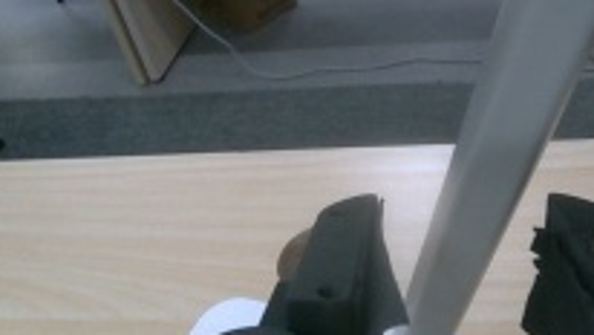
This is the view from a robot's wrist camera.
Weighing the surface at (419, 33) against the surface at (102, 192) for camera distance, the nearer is the surface at (102, 192).
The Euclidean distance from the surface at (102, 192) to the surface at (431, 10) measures 1606 mm.
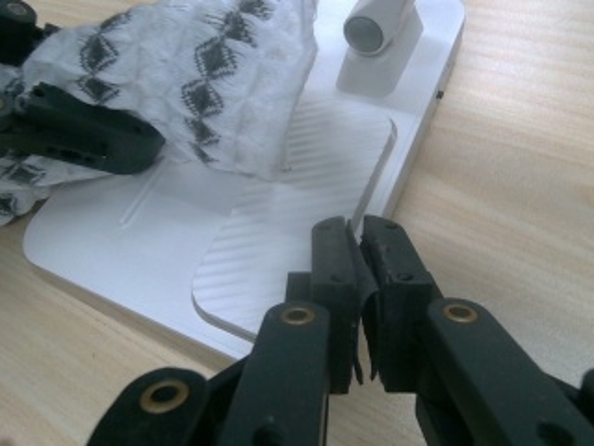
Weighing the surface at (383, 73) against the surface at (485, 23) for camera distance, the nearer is the surface at (383, 73).
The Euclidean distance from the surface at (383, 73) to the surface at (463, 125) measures 41 mm.
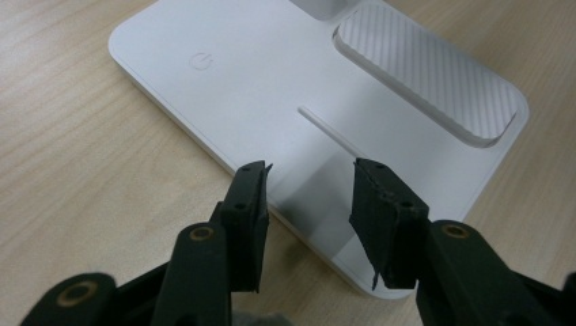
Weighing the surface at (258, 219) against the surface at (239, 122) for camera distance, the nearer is the surface at (258, 219).
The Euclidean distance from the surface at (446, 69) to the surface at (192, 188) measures 140 mm.
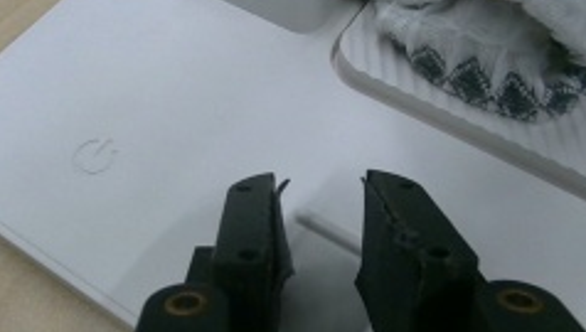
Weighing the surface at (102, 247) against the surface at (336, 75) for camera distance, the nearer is the surface at (102, 247).
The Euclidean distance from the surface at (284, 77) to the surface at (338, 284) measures 55 mm.
